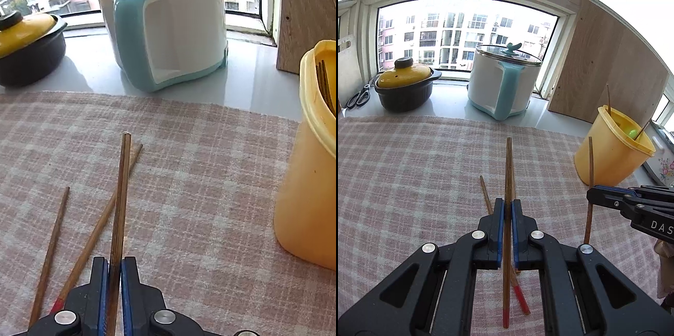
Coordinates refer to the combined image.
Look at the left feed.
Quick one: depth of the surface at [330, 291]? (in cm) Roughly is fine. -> 18 cm
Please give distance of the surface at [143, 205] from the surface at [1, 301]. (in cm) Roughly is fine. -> 17 cm
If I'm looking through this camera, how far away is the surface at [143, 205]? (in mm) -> 246 mm
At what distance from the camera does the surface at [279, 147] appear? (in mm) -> 274 mm
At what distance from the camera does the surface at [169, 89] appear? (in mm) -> 346 mm
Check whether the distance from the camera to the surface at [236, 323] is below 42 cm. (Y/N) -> Y
